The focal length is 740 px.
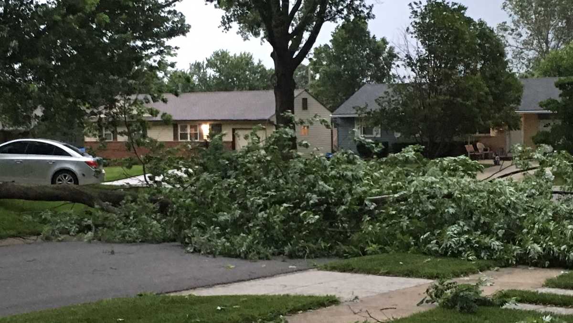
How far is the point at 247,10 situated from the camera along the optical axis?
2531 cm

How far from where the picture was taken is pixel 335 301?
7.10 meters

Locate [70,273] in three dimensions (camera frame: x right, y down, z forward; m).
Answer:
(-2.75, 1.43, 9.48)

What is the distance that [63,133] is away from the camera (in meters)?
20.0

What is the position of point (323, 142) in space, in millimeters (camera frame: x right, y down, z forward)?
(2485, -1250, 49906)

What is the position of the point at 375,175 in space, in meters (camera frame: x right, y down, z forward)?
(1.43, 0.22, 11.98)

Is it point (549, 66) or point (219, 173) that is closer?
point (219, 173)

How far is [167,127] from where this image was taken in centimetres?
4803

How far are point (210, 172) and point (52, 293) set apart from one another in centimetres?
520

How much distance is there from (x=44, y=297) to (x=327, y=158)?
5623mm

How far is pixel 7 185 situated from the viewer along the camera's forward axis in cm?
1438

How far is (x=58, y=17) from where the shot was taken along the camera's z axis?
1573 centimetres

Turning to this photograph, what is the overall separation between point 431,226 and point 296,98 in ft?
124

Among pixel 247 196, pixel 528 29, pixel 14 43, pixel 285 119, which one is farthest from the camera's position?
pixel 528 29

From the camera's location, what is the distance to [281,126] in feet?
43.4

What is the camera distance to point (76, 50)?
1748 cm

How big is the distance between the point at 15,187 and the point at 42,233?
149cm

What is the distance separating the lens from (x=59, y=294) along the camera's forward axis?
8117mm

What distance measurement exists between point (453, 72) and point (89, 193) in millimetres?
18162

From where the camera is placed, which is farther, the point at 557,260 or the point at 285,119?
the point at 285,119

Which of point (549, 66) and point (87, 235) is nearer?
point (87, 235)

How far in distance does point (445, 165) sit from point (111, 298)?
21.3 ft

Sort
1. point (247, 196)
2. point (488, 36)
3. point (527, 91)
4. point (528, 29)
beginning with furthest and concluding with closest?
point (528, 29) > point (527, 91) > point (488, 36) > point (247, 196)
